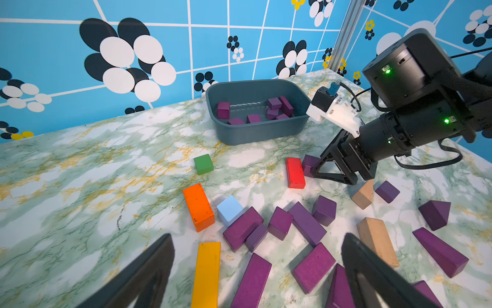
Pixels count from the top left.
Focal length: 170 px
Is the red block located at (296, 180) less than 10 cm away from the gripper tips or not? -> No.
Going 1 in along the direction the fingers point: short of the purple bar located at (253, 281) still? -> Yes.
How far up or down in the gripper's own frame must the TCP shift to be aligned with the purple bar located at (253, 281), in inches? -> 6.1 in down.
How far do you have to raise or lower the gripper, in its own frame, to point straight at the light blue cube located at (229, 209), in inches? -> 4.4 in down.
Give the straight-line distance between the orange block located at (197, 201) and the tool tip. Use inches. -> 7.6 in.
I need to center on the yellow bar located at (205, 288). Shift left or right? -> Left.
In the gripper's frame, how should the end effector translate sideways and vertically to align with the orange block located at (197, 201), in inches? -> 3.4 in left, 4.1 in down.
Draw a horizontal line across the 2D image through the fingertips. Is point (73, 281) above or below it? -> Below.
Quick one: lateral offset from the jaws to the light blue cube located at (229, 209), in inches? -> 1.5 in left.
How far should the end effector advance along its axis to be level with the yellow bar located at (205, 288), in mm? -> 50 mm.
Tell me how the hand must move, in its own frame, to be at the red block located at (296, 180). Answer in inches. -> 3.2 in right, 4.6 in down, 7.9 in forward.
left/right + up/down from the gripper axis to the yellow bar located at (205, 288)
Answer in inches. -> 2.3 in left, 6.0 in down.
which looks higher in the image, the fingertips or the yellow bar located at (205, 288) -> The fingertips.
